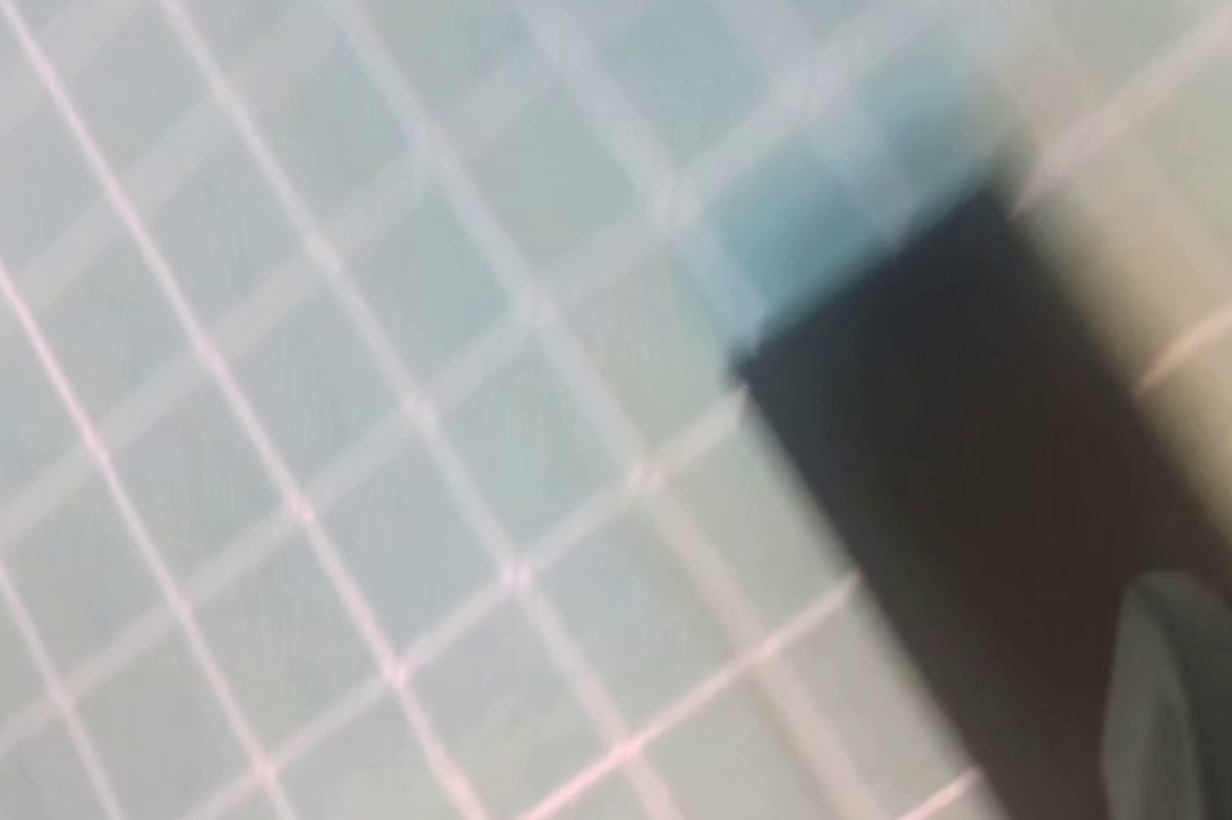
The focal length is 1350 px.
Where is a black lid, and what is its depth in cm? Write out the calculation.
Pixel: (979, 473)
Endpoints: (906, 651), (1189, 477)
Span in pixels = √((1189 - 906)² + (651 - 477)²) = 332 px
Physical span ≈ 7.4 cm
Distance = focal length × physical span / span in pixels = 1350 × 7.4 / 332 = 30.1 cm
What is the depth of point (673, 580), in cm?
34.2
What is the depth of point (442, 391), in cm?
36.2
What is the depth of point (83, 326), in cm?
39.0
